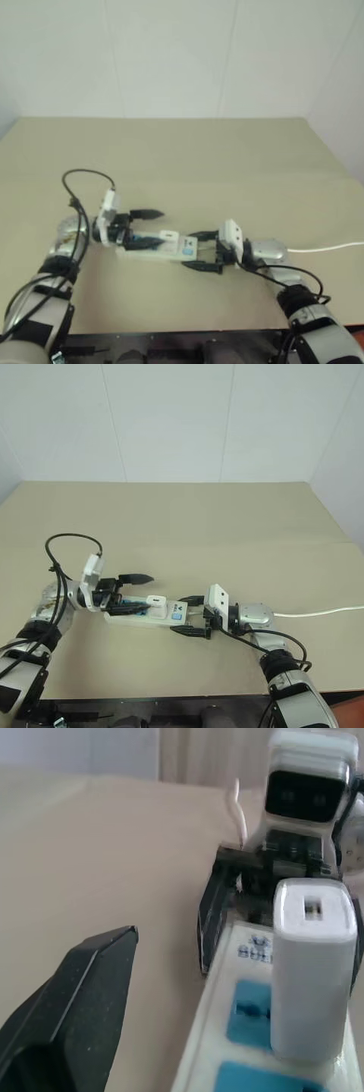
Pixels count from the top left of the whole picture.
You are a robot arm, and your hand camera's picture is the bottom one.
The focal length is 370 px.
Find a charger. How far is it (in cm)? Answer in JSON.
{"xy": [314, 967], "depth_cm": 10.0}
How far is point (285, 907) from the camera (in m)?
0.11
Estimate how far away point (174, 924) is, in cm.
25.4
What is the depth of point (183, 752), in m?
1.05
